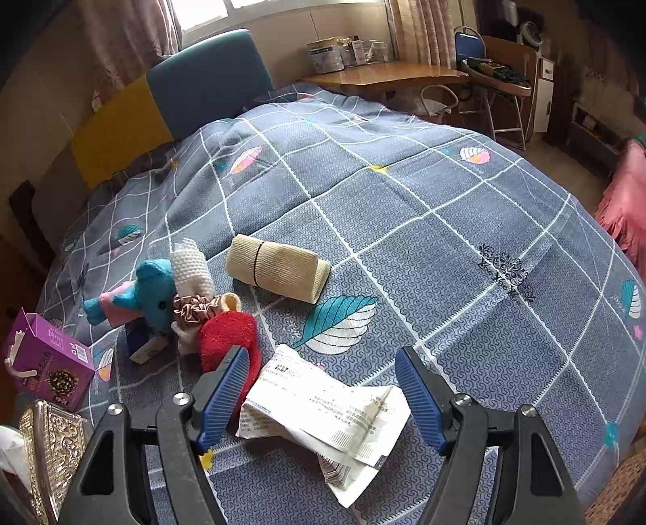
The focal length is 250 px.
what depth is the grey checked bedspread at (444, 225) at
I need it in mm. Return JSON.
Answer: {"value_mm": 236}
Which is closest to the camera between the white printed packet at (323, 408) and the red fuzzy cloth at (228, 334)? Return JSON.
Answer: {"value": "white printed packet"}
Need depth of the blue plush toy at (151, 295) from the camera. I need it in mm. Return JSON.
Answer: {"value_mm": 199}
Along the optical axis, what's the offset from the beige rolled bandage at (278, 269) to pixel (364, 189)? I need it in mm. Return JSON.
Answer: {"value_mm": 64}
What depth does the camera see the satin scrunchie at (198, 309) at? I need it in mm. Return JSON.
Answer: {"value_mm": 198}
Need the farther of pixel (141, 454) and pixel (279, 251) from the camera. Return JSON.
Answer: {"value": "pixel (279, 251)"}
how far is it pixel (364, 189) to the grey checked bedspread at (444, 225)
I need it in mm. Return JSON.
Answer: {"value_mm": 106}
